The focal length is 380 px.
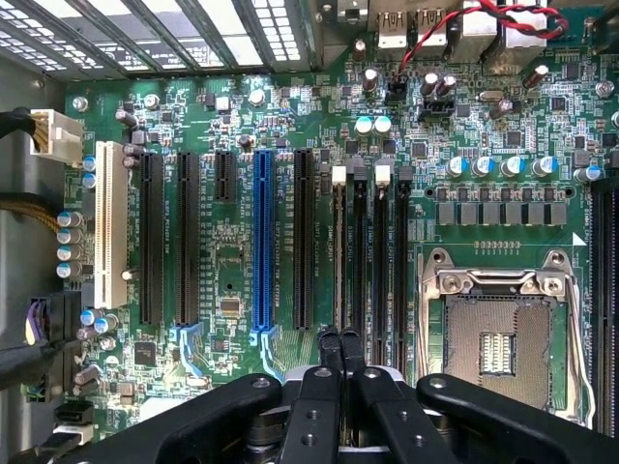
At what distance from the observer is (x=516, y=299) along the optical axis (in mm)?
184

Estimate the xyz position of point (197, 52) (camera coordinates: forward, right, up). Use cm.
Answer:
(18.2, -5.3, 8.8)

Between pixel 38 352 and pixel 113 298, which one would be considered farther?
pixel 113 298

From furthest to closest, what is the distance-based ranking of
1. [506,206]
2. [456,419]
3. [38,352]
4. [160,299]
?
[160,299] > [506,206] > [38,352] > [456,419]

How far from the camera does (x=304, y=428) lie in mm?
80

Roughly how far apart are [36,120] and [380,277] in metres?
0.18

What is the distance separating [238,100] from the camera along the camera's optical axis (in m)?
0.20

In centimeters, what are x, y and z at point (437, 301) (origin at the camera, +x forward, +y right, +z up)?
(18.9, 6.4, -3.2)

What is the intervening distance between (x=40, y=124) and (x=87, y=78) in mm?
43

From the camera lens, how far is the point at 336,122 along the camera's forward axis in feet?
0.64

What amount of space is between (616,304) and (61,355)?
0.28m

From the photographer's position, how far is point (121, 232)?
0.654 feet

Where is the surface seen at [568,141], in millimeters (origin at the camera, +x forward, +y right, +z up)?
(184, 127, 46)

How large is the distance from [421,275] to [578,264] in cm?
7.6

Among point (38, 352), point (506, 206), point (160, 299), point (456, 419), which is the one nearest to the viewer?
point (456, 419)

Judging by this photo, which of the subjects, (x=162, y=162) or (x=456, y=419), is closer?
(x=456, y=419)

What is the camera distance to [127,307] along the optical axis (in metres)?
0.21

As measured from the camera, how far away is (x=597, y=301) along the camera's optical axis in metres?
0.18

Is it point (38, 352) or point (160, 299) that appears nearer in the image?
point (38, 352)

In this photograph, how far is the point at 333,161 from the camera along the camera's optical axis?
0.20 m

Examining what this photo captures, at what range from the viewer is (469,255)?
188mm

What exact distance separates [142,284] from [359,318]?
11.2 centimetres

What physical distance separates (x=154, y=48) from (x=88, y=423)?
0.20 metres
